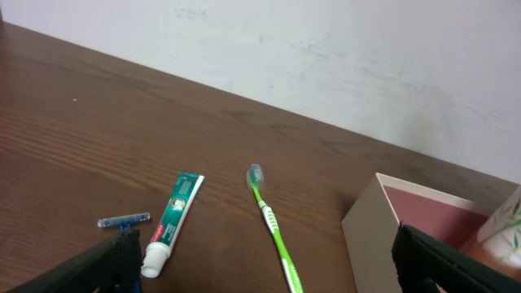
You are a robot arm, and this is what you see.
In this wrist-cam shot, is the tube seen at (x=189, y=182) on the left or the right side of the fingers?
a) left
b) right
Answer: a) left
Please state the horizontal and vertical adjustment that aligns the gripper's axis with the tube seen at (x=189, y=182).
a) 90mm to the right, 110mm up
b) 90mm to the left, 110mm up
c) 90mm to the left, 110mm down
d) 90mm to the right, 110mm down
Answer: c) 90mm to the left, 110mm down
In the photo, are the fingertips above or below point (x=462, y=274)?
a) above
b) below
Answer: a) above
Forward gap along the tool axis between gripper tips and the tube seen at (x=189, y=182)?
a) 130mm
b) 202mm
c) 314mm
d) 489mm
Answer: b) 202mm
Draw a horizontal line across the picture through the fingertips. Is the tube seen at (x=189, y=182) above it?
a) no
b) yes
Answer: b) yes
